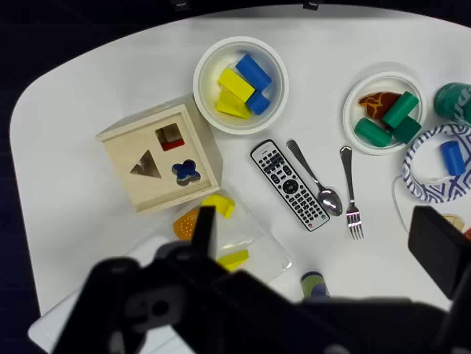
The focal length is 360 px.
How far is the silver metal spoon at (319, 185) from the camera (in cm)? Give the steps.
True size ≈ 18.3 cm
Edge pixels: (289, 140), (339, 214)
Apparent size = √((339 - 289)² + (214 - 140)²) = 89 px
Distance = focal length · true size / apparent size = 360 · 18.3 / 89 = 74.0 cm
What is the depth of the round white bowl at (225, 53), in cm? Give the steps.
True size ≈ 15.7 cm
Edge pixels: (240, 36), (240, 134)
Apparent size = 134 - 36 = 98 px
Distance = focal length · true size / apparent size = 360 · 15.7 / 98 = 57.7 cm
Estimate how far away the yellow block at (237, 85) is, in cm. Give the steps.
True size ≈ 6.1 cm
Edge pixels: (221, 73), (250, 96)
Apparent size = √((250 - 221)² + (96 - 73)²) = 37 px
Distance = focal length · true size / apparent size = 360 · 6.1 / 37 = 59.4 cm
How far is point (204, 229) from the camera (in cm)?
13.5
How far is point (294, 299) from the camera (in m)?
0.805
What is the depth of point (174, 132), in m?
0.537
